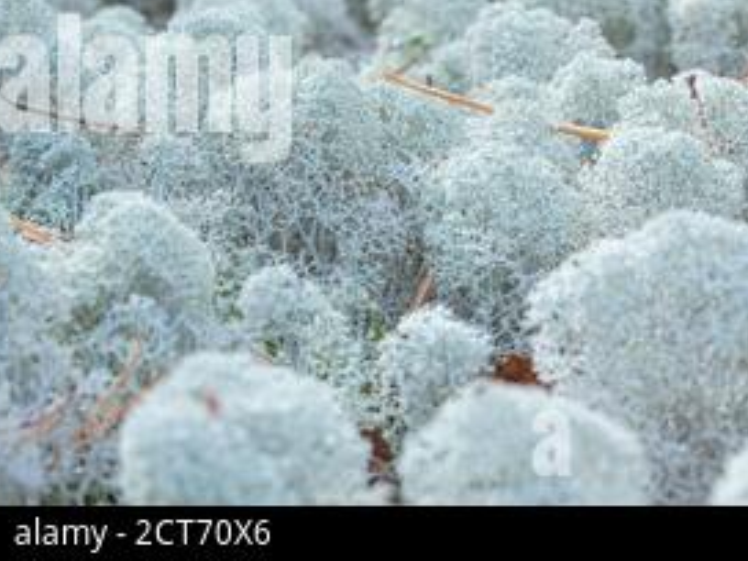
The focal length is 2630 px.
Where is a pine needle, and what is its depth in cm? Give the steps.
Position in the image: (488, 108)
Opposite edges: (383, 78), (609, 138)
Apparent span = √((609 - 383)² + (138 - 78)²) = 234 px
Real span ≈ 5.0 cm
Depth = focal length × real span / apparent span = 2630 × 5.0 / 234 = 56.2 cm
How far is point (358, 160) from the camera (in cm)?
54.4
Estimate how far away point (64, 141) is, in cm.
56.1
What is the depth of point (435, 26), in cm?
66.2
